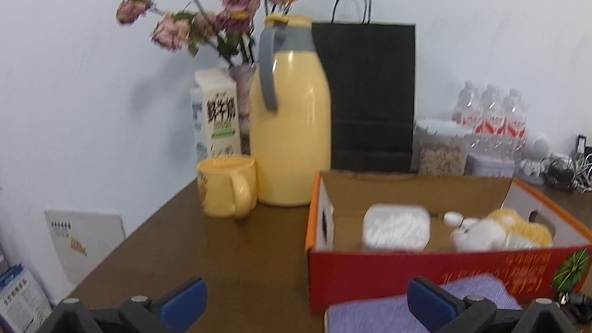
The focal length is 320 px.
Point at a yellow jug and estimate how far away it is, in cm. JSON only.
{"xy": [289, 98], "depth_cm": 45.8}
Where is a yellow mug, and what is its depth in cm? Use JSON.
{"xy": [226, 180], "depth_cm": 45.4}
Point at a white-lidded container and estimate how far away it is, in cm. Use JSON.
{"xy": [402, 227], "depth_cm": 29.7}
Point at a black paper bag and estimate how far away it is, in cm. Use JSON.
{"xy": [367, 60], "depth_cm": 55.9}
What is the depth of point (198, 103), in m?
0.546
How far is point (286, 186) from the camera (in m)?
0.506
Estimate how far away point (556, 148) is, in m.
0.670
